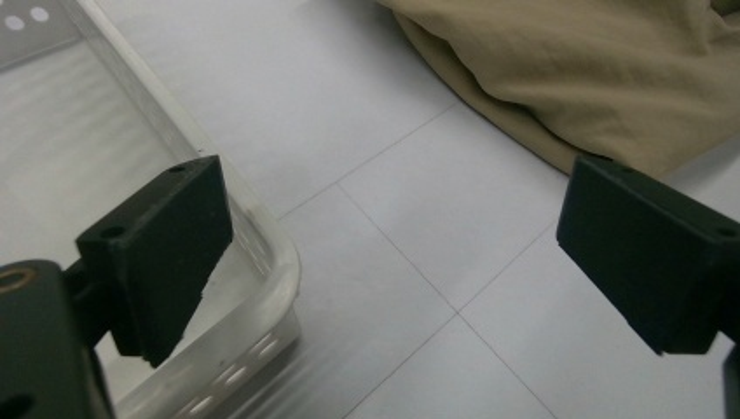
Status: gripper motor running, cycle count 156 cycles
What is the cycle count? 156 cycles
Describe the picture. Dark gripper jaws reach over a white surface marked with thin lines, with a pale plastic bin on the left and a tan cloth at the upper right.
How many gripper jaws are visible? Two gripper jaws are visible.
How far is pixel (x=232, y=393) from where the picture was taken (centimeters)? 15.3 cm
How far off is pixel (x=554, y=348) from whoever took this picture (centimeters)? 16.6 cm
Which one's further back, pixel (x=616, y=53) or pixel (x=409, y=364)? pixel (x=616, y=53)
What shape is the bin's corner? Rounded
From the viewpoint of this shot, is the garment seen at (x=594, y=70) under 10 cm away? no
